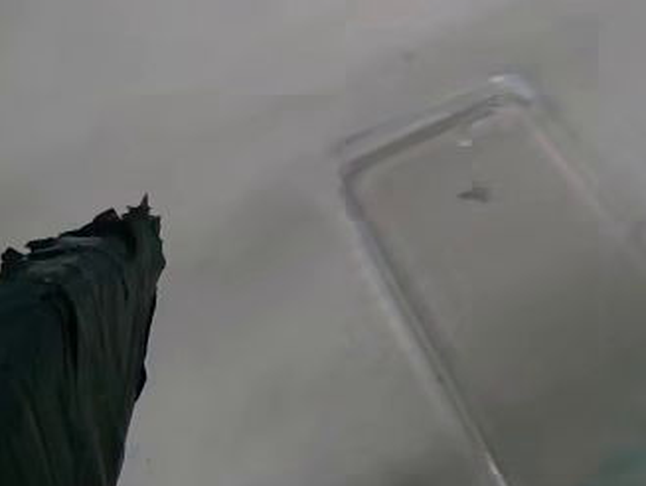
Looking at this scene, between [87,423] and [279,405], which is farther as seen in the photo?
[279,405]

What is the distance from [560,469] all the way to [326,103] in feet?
0.348

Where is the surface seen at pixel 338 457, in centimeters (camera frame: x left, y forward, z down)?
(-0.3, 16.1, 4.3)

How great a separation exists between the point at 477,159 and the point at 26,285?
133mm

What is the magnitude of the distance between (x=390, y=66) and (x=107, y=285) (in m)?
0.140

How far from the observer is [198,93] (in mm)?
214

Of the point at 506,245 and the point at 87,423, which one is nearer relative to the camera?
the point at 87,423

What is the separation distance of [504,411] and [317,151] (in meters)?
0.079

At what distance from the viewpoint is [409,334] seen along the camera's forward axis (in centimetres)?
17.0

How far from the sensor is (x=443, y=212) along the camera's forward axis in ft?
0.600

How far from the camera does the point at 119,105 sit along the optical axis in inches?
8.56

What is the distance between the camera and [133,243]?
0.293 feet

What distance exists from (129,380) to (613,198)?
0.405ft

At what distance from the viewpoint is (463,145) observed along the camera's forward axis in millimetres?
190

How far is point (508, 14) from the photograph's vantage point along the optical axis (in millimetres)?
207

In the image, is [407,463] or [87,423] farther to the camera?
[407,463]

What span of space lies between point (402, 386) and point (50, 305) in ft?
0.342

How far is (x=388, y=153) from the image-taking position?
0.193 meters

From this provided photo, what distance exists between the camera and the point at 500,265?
17.4 centimetres

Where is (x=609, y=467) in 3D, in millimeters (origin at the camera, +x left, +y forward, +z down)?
(-54, 148, 42)

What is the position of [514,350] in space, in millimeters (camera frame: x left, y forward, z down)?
(-40, 164, 22)
